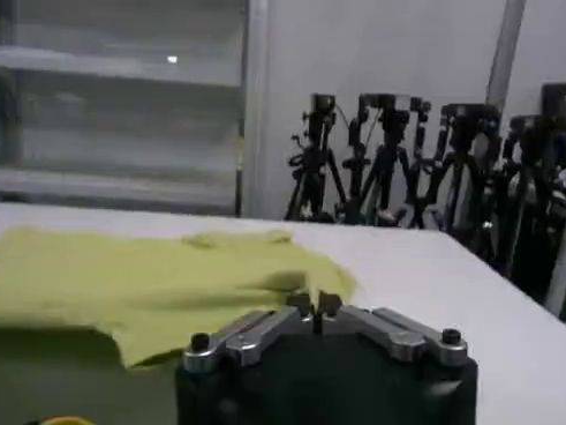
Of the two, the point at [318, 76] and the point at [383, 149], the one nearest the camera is the point at [383, 149].
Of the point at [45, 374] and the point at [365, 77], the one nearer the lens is the point at [45, 374].
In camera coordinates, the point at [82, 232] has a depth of 62 cm.
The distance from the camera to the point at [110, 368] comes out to 33 cm.
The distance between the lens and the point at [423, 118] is 140 cm.
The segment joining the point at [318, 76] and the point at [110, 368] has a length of 158 cm.
